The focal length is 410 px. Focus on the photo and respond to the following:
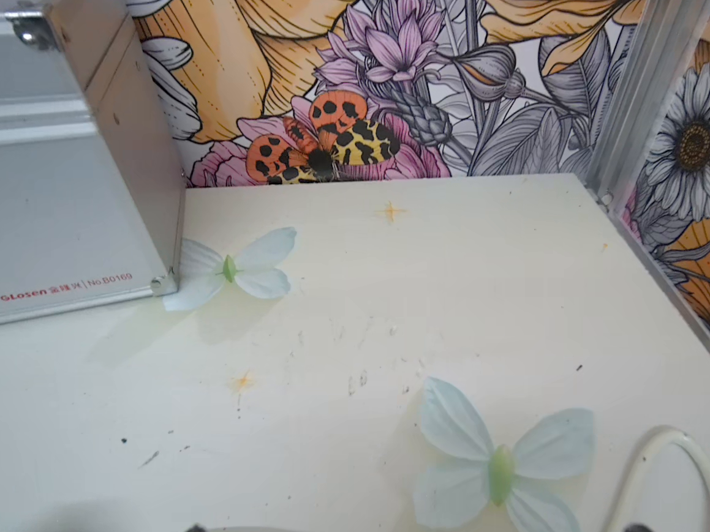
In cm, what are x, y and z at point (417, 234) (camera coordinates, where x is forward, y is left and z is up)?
(35.6, -5.6, 2.4)

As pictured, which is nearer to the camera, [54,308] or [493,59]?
[54,308]

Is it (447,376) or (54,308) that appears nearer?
(447,376)

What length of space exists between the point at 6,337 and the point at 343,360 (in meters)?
0.220

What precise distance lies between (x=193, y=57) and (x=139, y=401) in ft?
0.896

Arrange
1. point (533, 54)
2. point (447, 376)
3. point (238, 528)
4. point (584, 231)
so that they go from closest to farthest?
1. point (238, 528)
2. point (447, 376)
3. point (584, 231)
4. point (533, 54)

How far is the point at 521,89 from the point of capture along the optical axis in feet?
1.342

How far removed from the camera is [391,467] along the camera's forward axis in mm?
212

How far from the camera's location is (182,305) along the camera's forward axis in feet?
1.014

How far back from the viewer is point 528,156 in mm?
452

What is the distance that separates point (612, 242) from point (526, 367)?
164mm

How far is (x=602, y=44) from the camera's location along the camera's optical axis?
15.12 inches

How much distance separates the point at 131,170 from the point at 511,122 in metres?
0.346

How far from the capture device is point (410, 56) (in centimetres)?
39.0

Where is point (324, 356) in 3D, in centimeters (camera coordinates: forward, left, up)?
(26.9, 1.8, -5.6)

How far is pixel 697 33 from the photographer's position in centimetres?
33.9

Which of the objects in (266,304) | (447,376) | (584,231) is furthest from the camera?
(584,231)

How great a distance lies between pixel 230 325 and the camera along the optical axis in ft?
0.961

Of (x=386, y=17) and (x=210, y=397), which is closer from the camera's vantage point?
(x=210, y=397)

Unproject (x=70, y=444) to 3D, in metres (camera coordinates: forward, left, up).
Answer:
(0.239, 0.151, -0.091)

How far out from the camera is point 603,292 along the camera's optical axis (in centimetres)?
29.5

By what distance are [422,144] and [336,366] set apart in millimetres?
267

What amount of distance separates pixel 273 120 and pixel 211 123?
0.185 ft
